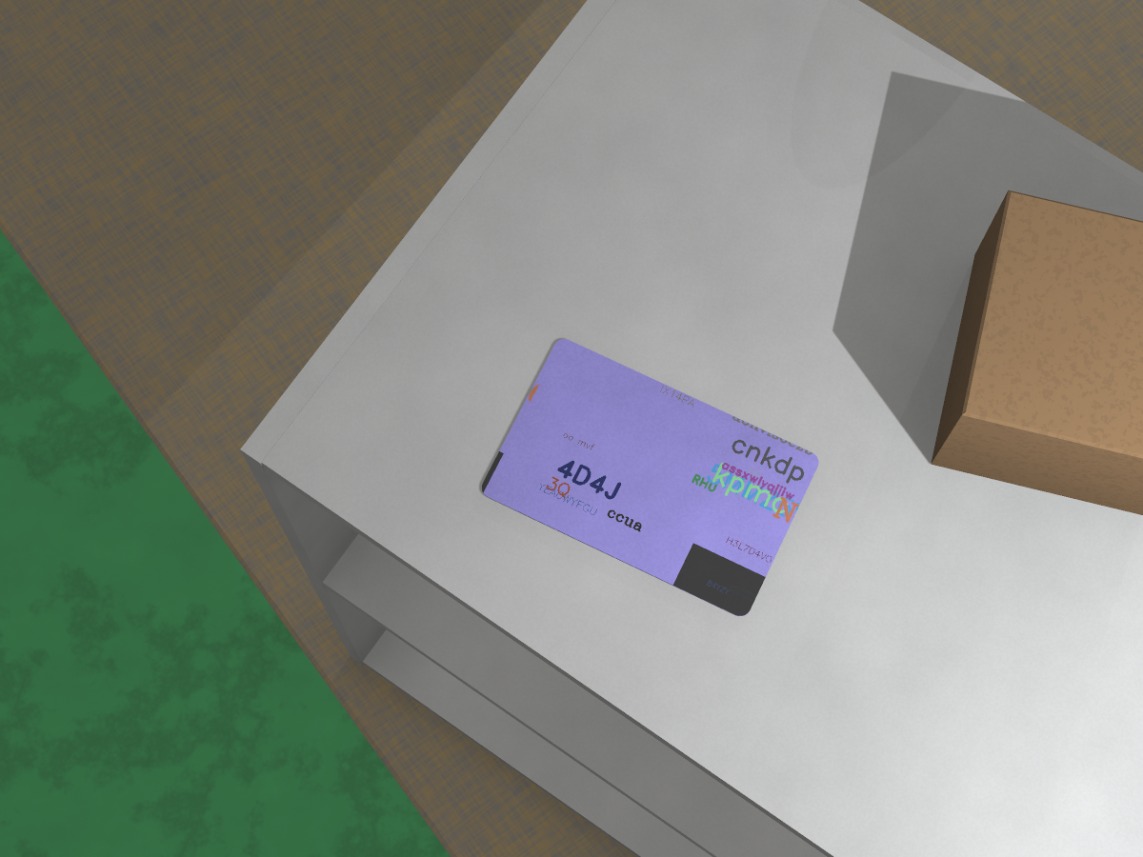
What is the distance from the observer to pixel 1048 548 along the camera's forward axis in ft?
1.964

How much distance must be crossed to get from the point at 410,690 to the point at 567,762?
0.250 feet

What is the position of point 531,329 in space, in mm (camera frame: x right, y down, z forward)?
(-12, -30, 617)

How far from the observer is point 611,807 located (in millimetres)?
895

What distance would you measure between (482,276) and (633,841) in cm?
35.4

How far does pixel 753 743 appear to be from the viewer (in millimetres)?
582

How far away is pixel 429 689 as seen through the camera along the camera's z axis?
91.0 centimetres

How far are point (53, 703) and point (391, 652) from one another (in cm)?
86.4

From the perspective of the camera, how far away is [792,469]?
1.982ft

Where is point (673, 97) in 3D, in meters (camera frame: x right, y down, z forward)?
(0.032, -0.103, 0.640)

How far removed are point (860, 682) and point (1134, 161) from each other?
0.491 meters

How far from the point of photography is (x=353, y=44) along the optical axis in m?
1.009

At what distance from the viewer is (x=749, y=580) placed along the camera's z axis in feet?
1.951

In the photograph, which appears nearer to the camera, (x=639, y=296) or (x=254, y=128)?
(x=639, y=296)

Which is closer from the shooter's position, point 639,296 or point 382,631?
point 639,296

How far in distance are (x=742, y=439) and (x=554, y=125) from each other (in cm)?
11.6

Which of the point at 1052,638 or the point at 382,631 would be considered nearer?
the point at 1052,638

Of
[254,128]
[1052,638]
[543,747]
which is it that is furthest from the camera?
[254,128]

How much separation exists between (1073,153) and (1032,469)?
110 millimetres

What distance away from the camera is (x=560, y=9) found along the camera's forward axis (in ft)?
3.331

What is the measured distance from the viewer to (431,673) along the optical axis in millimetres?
912

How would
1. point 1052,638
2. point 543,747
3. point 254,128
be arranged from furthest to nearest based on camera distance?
1. point 254,128
2. point 543,747
3. point 1052,638

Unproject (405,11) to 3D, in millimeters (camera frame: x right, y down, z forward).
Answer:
(-82, -205, 1015)
